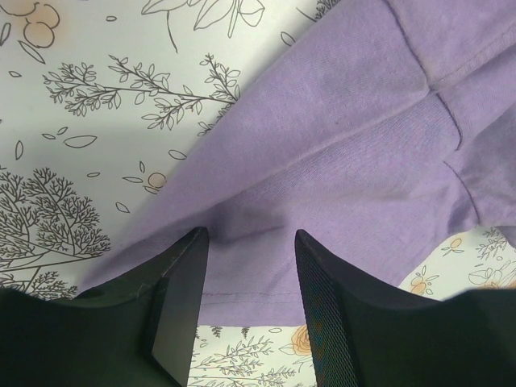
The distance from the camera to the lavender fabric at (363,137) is 14 cm.
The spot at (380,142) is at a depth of 14 cm.
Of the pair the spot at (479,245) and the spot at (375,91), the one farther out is the spot at (479,245).
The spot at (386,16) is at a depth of 11 cm.
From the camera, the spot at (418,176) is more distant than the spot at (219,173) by 3 cm.
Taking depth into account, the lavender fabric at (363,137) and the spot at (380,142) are 1 cm apart.
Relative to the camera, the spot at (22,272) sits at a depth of 14 cm.
